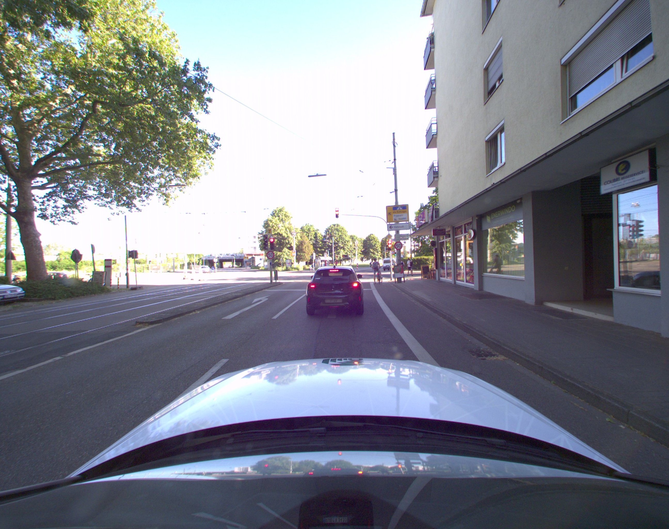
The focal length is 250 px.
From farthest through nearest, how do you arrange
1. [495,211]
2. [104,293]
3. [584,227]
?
[104,293], [495,211], [584,227]

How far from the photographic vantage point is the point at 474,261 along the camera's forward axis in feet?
35.7

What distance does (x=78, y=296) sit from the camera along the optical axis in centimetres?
1435

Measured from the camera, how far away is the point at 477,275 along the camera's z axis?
10.7m

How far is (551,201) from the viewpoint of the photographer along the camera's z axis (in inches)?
275

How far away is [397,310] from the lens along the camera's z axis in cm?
785

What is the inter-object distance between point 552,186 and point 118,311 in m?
13.9

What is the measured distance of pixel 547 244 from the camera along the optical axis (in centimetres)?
701

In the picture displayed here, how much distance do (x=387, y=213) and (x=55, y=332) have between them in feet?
53.3

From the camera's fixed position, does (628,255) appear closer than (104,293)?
Yes

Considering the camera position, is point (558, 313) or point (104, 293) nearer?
point (558, 313)

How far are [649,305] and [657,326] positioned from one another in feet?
1.36

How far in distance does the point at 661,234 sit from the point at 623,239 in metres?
0.83

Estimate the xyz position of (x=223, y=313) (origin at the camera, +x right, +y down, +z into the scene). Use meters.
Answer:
(-3.58, 1.53, 7.78)

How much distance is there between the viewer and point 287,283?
1914 cm

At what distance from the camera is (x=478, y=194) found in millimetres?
7111

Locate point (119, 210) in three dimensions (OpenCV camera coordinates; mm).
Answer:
(-20638, -4873, 23460)

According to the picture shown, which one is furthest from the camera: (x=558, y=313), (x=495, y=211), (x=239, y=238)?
(x=239, y=238)

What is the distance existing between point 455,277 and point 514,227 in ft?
16.1

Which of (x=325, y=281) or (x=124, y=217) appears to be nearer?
(x=325, y=281)

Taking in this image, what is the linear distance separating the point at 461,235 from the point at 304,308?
29.1 feet

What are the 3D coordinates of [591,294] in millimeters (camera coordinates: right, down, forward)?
(7197, 881, 7133)

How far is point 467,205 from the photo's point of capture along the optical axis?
869 centimetres
